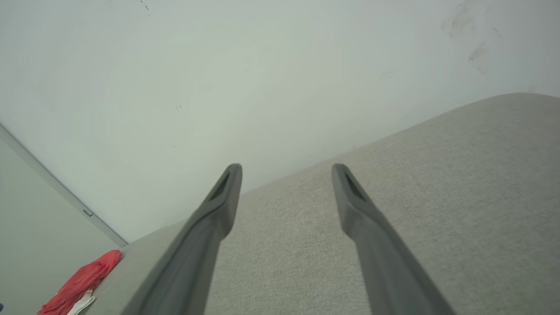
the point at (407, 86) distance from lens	21.9 inches
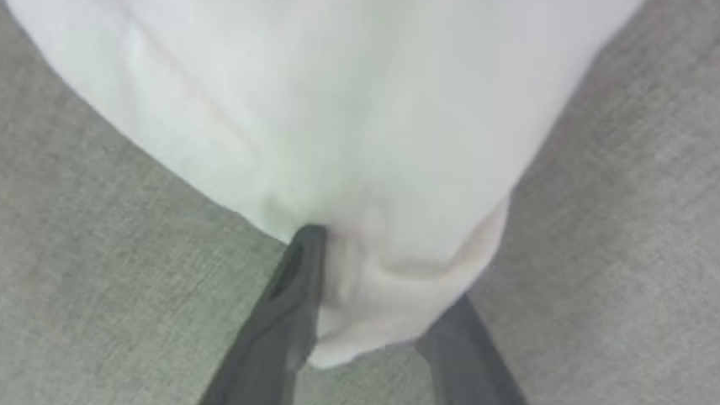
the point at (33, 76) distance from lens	3.6 inches
